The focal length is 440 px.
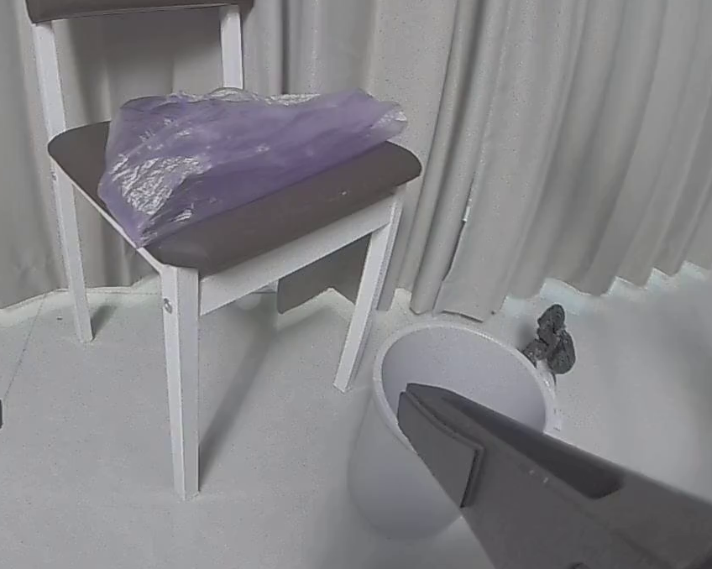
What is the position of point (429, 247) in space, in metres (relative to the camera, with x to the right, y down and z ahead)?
(0.149, -0.072, 0.920)

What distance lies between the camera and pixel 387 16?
0.666 m

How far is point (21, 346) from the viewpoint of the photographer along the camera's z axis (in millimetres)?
675

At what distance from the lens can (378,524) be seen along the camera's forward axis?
62.0 centimetres

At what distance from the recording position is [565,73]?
2.314 ft

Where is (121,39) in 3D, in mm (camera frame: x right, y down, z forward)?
(-363, -397, 560)

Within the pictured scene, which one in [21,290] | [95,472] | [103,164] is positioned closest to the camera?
[103,164]

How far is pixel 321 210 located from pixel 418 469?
309mm

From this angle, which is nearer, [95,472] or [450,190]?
[95,472]

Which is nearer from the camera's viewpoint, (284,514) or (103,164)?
(103,164)

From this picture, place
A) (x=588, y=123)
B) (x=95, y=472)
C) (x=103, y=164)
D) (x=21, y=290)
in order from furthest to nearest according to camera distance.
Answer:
(x=588, y=123) → (x=21, y=290) → (x=95, y=472) → (x=103, y=164)

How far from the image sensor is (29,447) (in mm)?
544

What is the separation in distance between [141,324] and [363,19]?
707 millimetres

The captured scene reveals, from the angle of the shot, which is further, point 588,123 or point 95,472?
point 588,123

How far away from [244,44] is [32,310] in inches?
27.60

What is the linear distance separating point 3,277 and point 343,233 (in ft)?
2.215

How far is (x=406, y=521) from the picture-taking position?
0.592 metres

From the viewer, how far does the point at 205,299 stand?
38.4 cm

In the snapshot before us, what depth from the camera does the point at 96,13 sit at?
449 millimetres

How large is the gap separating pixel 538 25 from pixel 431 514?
2.425 feet

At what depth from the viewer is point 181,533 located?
1.780ft

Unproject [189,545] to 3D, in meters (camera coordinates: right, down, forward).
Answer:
(-0.192, 0.361, 0.534)

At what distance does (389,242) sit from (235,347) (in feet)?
1.264
